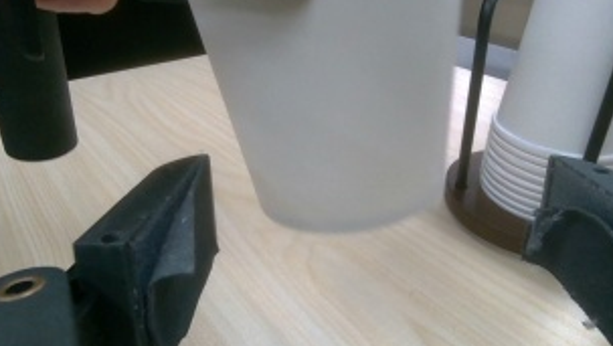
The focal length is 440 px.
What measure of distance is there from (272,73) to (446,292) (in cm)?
16.7

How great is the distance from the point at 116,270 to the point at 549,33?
0.709ft

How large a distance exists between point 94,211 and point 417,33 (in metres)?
0.247

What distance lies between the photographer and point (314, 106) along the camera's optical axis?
87 mm

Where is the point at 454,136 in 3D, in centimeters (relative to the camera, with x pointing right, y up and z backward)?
(12.3, 3.0, -35.7)

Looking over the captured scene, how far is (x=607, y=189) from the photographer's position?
0.075 m

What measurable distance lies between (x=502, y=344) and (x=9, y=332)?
0.186m

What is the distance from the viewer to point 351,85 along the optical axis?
0.274 ft

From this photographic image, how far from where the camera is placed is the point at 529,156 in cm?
22.4

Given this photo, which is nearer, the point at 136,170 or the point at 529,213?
the point at 529,213

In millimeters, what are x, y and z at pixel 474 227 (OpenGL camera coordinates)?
(96, -31, -248)

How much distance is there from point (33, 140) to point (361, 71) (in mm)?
131

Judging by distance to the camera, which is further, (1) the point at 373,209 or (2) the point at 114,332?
(1) the point at 373,209

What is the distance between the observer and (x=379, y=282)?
0.220 m

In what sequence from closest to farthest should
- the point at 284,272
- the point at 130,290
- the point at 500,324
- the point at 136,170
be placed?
the point at 130,290 → the point at 500,324 → the point at 284,272 → the point at 136,170

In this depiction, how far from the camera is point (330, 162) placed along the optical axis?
0.307 ft

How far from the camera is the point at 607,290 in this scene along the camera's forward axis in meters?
0.072

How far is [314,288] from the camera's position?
0.217m

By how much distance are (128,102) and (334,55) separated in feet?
1.239

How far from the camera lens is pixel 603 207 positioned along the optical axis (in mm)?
74

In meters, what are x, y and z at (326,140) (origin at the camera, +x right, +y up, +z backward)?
(0.004, 0.007, -0.091)

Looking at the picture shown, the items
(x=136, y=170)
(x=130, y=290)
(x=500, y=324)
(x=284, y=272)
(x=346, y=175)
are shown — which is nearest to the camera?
(x=130, y=290)

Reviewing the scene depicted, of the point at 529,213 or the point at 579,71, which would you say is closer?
the point at 579,71
